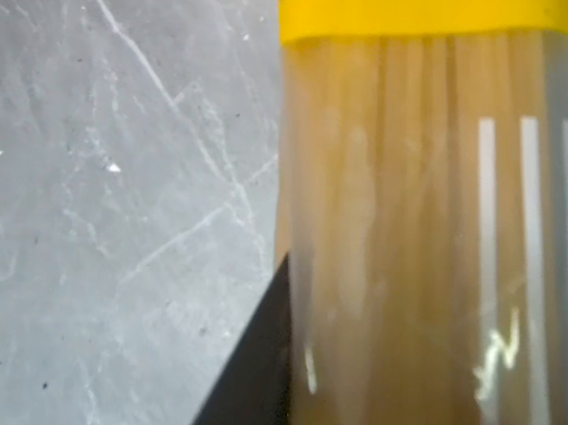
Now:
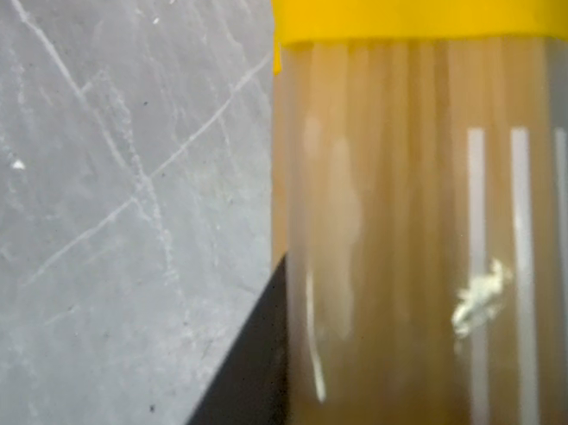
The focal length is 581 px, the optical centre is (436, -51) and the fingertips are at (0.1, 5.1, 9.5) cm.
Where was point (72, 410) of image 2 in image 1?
[171, 398]
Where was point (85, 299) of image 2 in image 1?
[182, 296]
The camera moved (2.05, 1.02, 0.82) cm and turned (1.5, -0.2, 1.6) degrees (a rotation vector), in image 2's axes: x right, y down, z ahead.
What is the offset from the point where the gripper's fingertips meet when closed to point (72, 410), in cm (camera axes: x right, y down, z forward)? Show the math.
Same point in image 1: (171, 398)
Lens distortion: small
Without the rotation = (171, 398) rotated by (-1.5, 0.2, -1.6) degrees = (181, 429)
Disparity in x = 181 − 72 = 109 px
Pixels from centre = 181 − 436 = -255 px
Depth = (focal length × move right − pixels from centre × move ahead) ÷ disparity = (581 × 2.05 − (-255) × 0.82) ÷ 109 = (1191.05 − (-209.1)) ÷ 109 = 1400.15 ÷ 109 = 12.8 cm
Right of the camera ≈ -8.0 cm
Down from the camera ≈ 9.5 cm
From the fingertips = (right, down, depth) − fingertips = (-8.0, 9.5, 12.8) − (0.1, 5.1, 9.5) = (-8.1, 4.4, 3.3) cm
Would closing now pinch that exact spot? no
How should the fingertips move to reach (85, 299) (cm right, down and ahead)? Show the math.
Same point in image 1: (182, 296)
Lens distortion: small
Without the rotation = (182, 296) rotated by (-1.5, 0.2, -1.6) degrees = (190, 324)
Disparity in x = 190 − 85 = 105 px
Pixels from centre = 190 − 436 = -246 px
Depth = (focal length × move right − pixels from centre × move ahead) ÷ disparity = (581 × 2.05 − (-246) × 0.82) ÷ 105 = (1191.05 − (-201.72)) ÷ 105 = 1392.77 ÷ 105 = 13.3 cm
Right of the camera ≈ -8.1 cm
Down from the camera ≈ 7.5 cm
From the fingertips = (right, down, depth) − fingertips = (-8.1, 7.5, 13.3) − (0.1, 5.1, 9.5) = (-8.2, 2.4, 3.8) cm
Would closing now pinch that exact spot? no
